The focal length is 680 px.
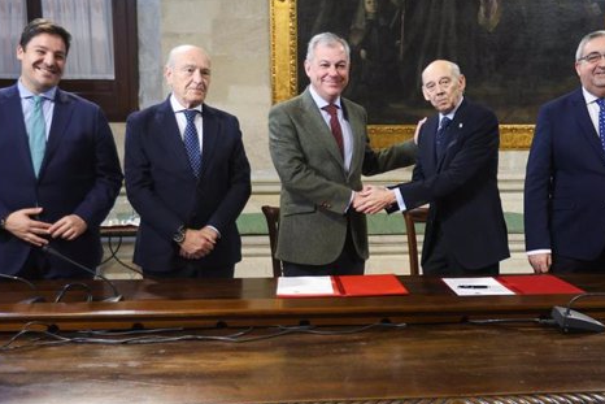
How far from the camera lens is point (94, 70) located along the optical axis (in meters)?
5.98

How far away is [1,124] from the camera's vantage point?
255 centimetres

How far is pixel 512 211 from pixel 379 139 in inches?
50.2

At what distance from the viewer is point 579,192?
2634 mm

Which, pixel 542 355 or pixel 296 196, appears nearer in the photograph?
pixel 542 355

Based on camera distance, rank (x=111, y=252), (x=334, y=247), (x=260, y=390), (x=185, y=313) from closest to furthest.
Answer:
(x=260, y=390) → (x=185, y=313) → (x=334, y=247) → (x=111, y=252)

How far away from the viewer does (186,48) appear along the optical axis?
260cm

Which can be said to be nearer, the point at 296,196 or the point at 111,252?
the point at 296,196

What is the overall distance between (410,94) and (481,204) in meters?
3.06

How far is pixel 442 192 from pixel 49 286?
1491 millimetres

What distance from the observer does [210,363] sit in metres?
1.48

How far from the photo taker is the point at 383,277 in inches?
88.0

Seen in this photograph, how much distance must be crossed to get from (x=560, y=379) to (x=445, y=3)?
4727 mm

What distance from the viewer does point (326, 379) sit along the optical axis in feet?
4.46

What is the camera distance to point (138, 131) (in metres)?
2.66

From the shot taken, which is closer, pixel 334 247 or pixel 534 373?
pixel 534 373

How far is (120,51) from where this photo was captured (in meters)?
5.93

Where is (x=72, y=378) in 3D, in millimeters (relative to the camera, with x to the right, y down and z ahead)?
(-469, 359, 1374)

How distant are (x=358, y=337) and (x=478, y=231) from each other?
1.20m

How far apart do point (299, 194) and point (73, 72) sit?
13.1 ft

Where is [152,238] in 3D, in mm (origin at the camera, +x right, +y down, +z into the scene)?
(-571, 139, 2588)

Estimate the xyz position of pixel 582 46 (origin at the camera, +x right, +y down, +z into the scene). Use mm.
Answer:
(1083, -602, 2638)

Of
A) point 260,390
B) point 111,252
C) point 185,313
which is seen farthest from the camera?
point 111,252
